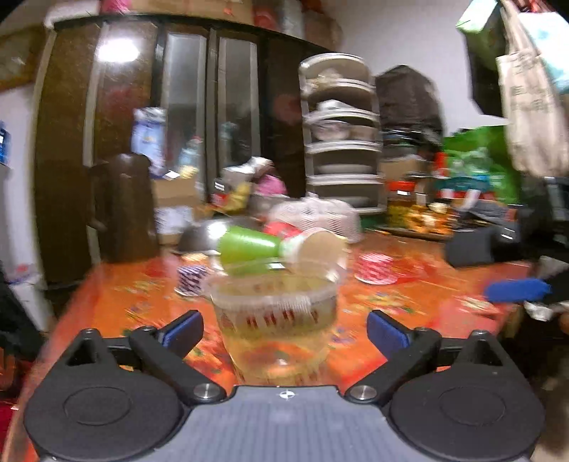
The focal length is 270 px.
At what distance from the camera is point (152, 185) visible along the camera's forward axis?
0.60 metres

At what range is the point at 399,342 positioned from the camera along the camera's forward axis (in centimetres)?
10.0

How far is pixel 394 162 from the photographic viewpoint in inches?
42.16

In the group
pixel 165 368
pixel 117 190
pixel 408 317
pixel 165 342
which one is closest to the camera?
pixel 165 368

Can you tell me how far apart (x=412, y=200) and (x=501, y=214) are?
0.860ft

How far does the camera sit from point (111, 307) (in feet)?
0.95

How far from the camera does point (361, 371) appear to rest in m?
0.17

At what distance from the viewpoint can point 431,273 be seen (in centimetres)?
35.6

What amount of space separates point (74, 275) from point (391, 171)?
60.93 inches

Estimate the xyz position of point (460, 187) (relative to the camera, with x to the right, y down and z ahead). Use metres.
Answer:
(0.747, -0.273, 0.920)

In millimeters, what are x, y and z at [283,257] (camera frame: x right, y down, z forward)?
(-1, 7, 360)

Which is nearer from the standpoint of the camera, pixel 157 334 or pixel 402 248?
pixel 157 334

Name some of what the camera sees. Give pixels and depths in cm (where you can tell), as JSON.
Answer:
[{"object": "clear plastic cup", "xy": [276, 320]}, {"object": "orange table", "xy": [124, 294], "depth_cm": 33.8}]

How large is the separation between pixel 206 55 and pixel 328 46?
3.190ft

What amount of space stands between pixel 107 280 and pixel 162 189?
15.03 inches

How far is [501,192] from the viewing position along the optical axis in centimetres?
75.4

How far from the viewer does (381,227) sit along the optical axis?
28.15 inches

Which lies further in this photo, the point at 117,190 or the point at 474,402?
the point at 117,190
